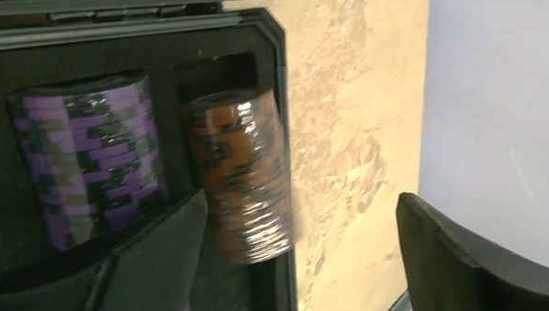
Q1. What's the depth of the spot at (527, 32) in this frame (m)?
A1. 0.354

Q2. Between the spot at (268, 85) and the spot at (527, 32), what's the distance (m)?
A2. 0.311

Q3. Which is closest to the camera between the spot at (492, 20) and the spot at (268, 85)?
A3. spot at (268, 85)

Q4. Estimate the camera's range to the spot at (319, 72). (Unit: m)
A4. 0.284

